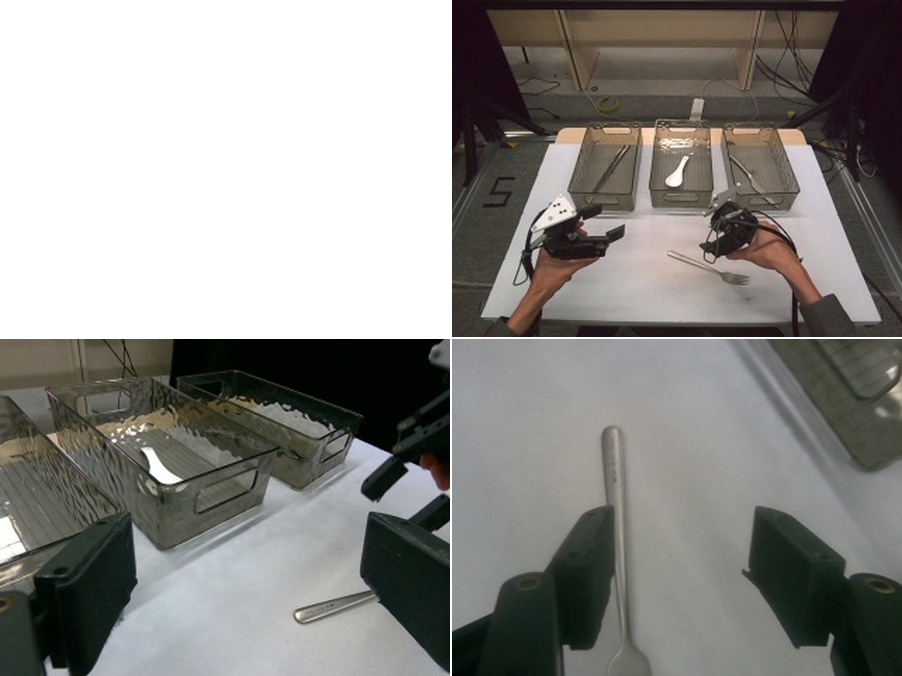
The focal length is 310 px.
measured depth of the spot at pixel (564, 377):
202 millimeters
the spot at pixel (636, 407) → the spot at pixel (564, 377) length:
55 millimeters
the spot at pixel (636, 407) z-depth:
200 millimeters
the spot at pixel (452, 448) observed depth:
187 millimeters
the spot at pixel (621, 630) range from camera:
170 millimeters
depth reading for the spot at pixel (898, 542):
190 millimeters
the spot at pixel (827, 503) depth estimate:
192 millimeters
